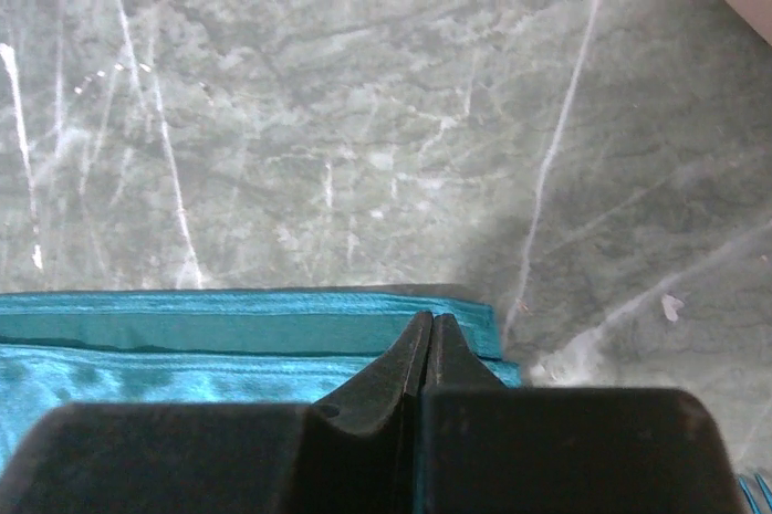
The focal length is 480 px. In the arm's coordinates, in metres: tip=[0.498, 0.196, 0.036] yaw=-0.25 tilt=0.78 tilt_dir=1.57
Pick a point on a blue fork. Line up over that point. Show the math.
Blue fork: pixel (769, 497)
Spot straight below the gripper: (454, 307)
Error right in the image: about 0.107 m
Error up in the image: about -0.060 m
Image right, in the arm's axes = (cos(yaw), sin(yaw)) = (cos(-0.25), sin(-0.25)) = (0.969, -0.247)
Image up, in the arm's axes = (-sin(yaw), cos(yaw)) = (0.247, 0.969)
Move = error right * image right + error up * image up = 0.107 * (0.969, -0.247) + (-0.060) * (0.247, 0.969) = (0.089, -0.085) m
New position = tip + move = (0.498, 0.196) + (0.089, -0.085) = (0.587, 0.111) m
Distance to move = sqrt(0.089^2 + (-0.085)^2) = 0.123 m
Lined up to begin with (within 0.02 m)? 0.123 >= 0.02, so no
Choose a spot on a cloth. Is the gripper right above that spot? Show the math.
Cloth: pixel (232, 347)
Spot straight below the gripper: (454, 307)
Error right in the image: about -0.092 m
Error up in the image: about -0.020 m
Image right, in the arm's axes = (cos(yaw), sin(yaw)) = (cos(-0.25), sin(-0.25)) = (0.969, -0.247)
Image up, in the arm's axes = (-sin(yaw), cos(yaw)) = (0.247, 0.969)
Move = error right * image right + error up * image up = -0.092 * (0.969, -0.247) + (-0.020) * (0.247, 0.969) = (-0.094, 0.003) m
New position = tip + move = (0.498, 0.196) + (-0.094, 0.003) = (0.404, 0.199) m
Distance to move = sqrt((-0.094)^2 + 0.003^2) = 0.094 m
Lined up (within 0.02 m)? 0.094 >= 0.02, so no
